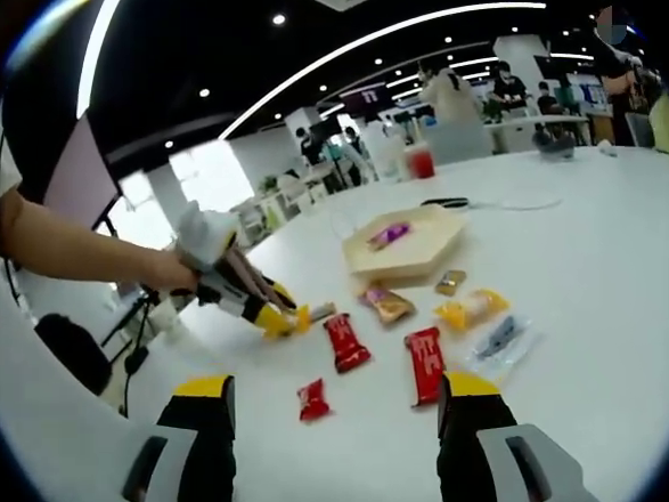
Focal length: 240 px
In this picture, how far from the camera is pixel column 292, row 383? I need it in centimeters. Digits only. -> 23.1
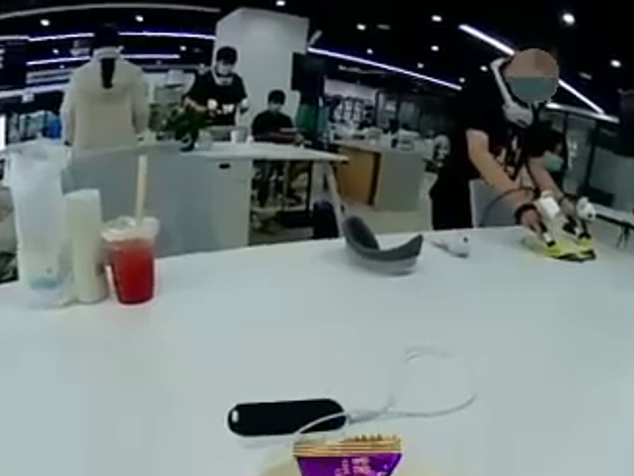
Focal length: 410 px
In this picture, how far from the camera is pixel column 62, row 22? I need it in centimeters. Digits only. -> 438.1
